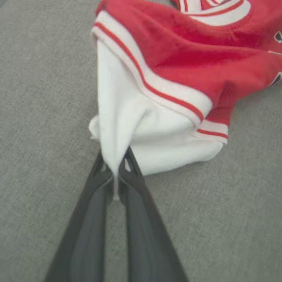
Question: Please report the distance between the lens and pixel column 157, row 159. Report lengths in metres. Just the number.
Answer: 0.124

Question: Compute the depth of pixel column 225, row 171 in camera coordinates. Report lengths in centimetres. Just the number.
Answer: 18.4

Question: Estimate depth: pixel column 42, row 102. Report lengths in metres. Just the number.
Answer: 0.174

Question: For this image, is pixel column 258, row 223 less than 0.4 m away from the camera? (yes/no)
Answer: yes

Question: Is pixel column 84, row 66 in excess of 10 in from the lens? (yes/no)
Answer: no

